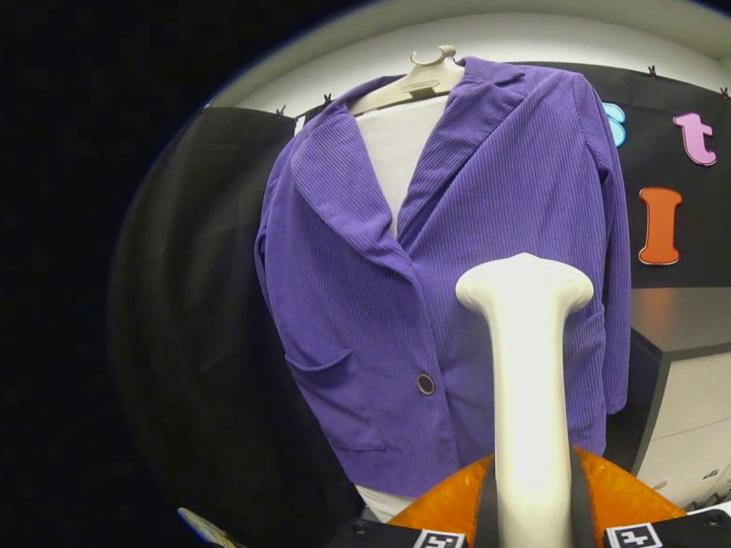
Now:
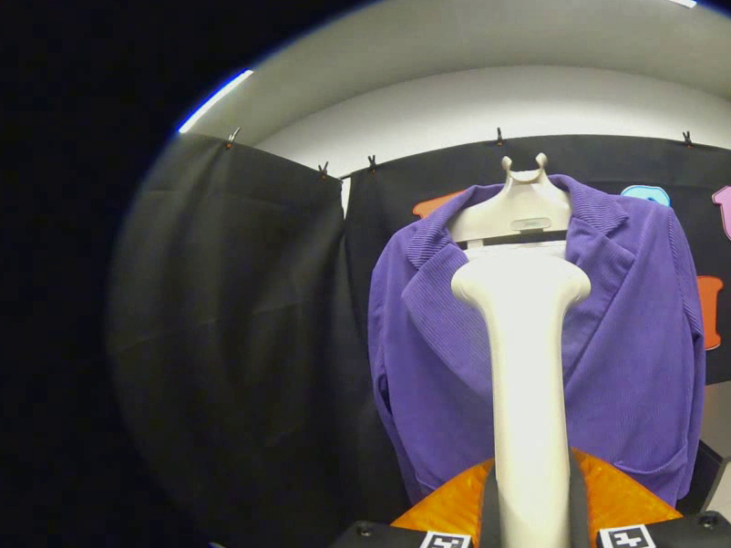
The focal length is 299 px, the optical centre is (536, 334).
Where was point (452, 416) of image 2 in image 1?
[314, 273]
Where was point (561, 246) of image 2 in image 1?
[446, 98]
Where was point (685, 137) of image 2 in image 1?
[650, 70]
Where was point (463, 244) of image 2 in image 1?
[358, 114]
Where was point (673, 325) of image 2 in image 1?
[570, 159]
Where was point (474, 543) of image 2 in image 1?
on the gripper
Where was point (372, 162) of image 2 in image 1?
[327, 99]
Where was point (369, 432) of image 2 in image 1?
hidden
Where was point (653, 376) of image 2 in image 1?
[543, 214]
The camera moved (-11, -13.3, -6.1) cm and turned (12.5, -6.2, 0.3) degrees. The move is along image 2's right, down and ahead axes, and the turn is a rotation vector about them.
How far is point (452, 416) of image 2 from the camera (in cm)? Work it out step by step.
In image 1: (314, 273)
Lens distortion: too large to triangulate
Depth ≈ 35.2 cm
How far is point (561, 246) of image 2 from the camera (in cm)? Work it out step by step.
In image 1: (446, 98)
Lens distortion: too large to triangulate
Depth ≈ 36.1 cm
